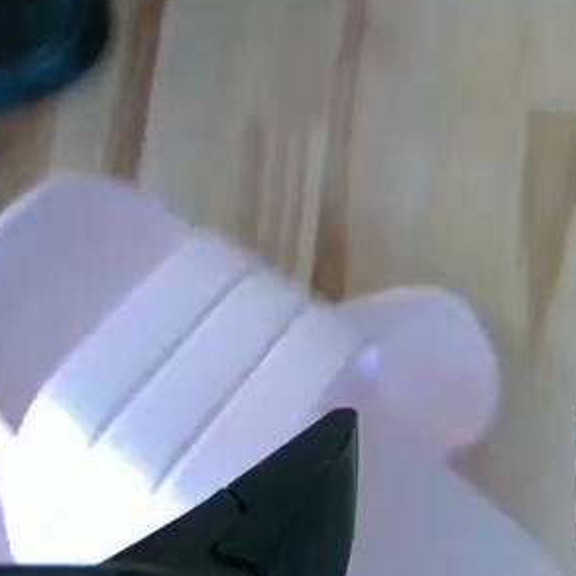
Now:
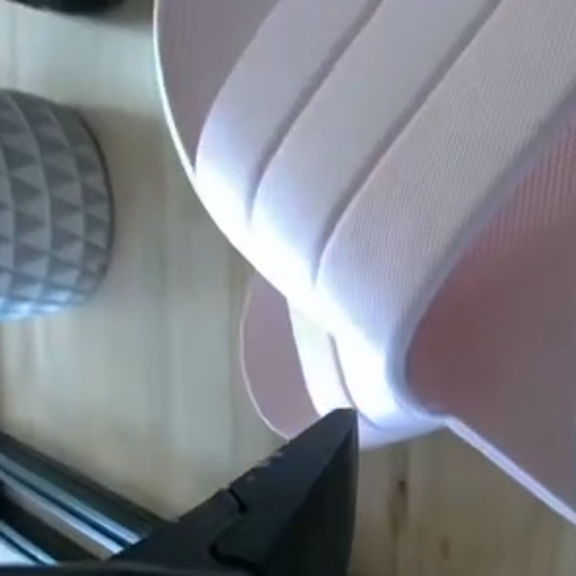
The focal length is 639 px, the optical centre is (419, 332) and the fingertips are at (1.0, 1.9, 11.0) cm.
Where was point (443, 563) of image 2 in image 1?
out of view
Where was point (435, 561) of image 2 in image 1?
out of view
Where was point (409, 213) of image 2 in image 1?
[232, 460]
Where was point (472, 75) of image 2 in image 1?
[264, 385]
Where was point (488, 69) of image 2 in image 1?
[273, 383]
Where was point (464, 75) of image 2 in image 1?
[258, 384]
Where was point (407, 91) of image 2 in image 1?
[220, 388]
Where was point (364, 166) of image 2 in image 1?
[196, 430]
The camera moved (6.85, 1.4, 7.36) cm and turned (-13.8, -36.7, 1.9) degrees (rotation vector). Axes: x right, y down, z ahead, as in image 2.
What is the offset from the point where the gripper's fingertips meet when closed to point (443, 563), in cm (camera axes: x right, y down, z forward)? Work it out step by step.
In image 1: out of view, so can't triangulate
Estimated depth ~ 24.4 cm
Right of the camera = (x - centre x) * depth / focal length = (443 - 419) * 24.4 / 639 = 0.9 cm
Down from the camera = (y - centre y) * depth / focal length = (563 - 332) * 24.4 / 639 = 8.8 cm
Offset = (right, down, depth) - fingertips = (0.9, 8.8, 24.4) - (1.0, 1.9, 11.0) = (-0.1, 6.9, 13.4) cm
If I closed now, would that point be between the fingertips? no
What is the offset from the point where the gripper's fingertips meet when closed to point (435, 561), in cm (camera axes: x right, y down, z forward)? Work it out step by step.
In image 1: out of view, so can't triangulate
Estimated depth ~ 24.5 cm
Right of the camera = (x - centre x) * depth / focal length = (435 - 419) * 24.5 / 639 = 0.6 cm
Down from the camera = (y - centre y) * depth / focal length = (561 - 332) * 24.5 / 639 = 8.8 cm
Offset = (right, down, depth) - fingertips = (0.6, 8.8, 24.5) - (1.0, 1.9, 11.0) = (-0.4, 6.9, 13.5) cm
If I closed now, would that point be between the fingertips? no
